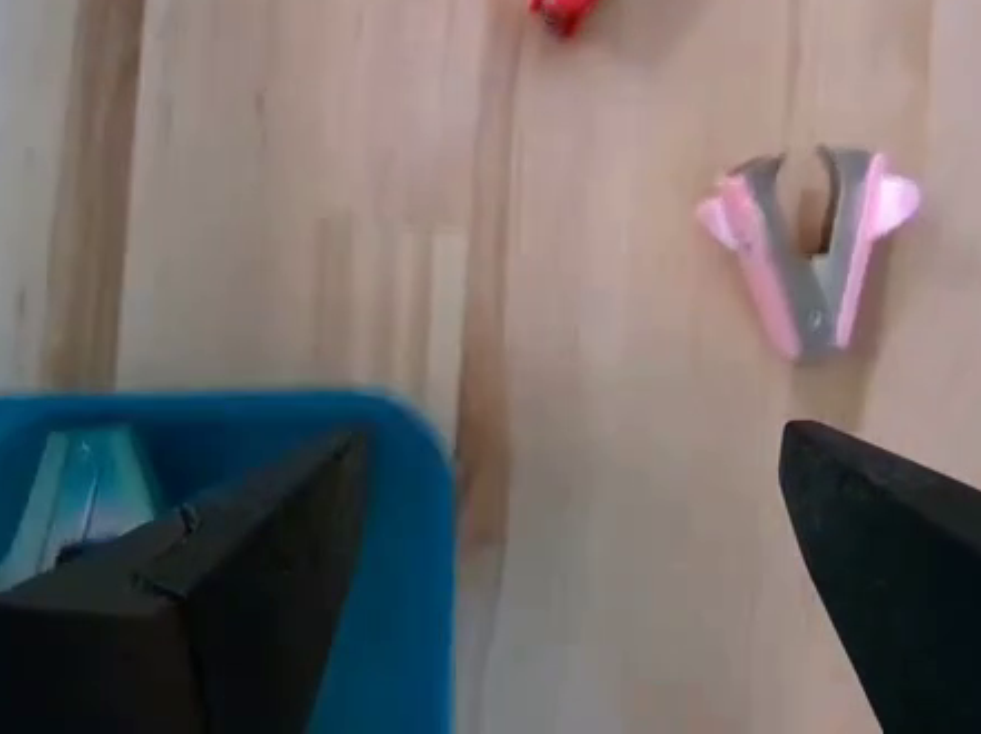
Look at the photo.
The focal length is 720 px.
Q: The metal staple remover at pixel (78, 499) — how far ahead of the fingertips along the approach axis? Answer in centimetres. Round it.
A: about 5 centimetres
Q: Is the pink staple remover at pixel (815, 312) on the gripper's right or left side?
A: right
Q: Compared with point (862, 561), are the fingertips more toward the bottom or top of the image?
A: top
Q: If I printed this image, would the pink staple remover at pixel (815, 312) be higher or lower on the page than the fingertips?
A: higher
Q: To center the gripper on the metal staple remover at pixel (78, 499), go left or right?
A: left
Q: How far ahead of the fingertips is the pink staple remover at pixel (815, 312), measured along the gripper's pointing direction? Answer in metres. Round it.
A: about 0.09 metres
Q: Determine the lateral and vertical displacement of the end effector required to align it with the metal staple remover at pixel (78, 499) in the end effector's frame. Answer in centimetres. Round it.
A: left: 11 centimetres; down: 4 centimetres
